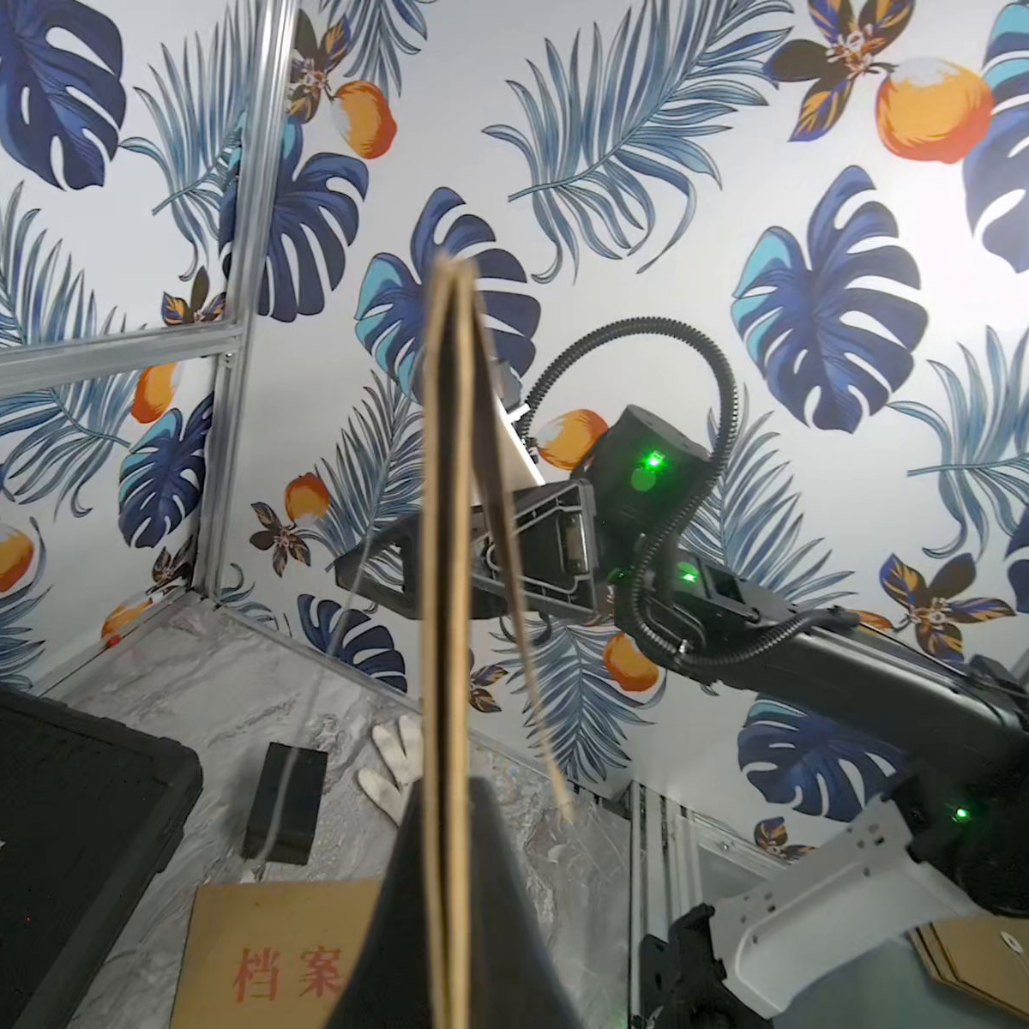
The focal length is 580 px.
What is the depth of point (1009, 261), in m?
0.53
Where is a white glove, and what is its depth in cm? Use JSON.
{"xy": [404, 752], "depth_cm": 76.6}
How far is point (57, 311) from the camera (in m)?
0.56
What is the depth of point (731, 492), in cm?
67.5
